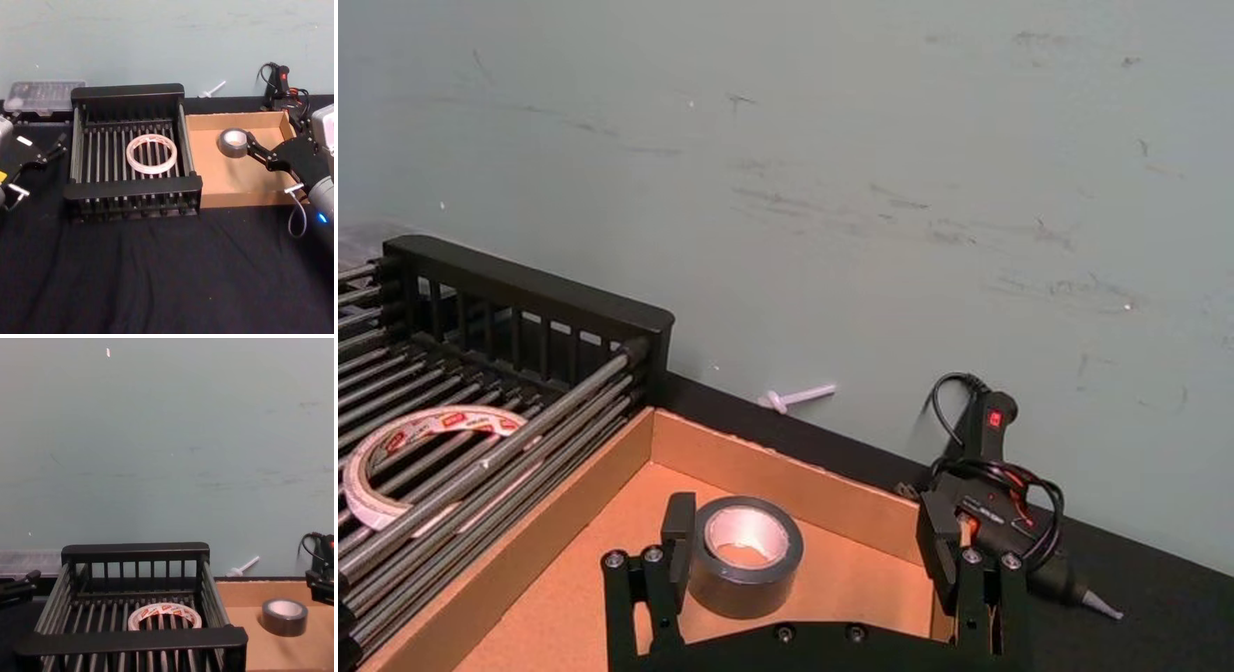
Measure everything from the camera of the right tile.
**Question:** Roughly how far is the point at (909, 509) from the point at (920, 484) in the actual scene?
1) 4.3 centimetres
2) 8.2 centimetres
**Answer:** 2) 8.2 centimetres

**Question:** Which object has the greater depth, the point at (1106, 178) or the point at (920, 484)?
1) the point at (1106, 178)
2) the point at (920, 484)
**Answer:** 2) the point at (920, 484)

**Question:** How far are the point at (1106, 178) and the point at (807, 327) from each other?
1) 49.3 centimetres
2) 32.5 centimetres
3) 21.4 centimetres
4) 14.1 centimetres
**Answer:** 3) 21.4 centimetres

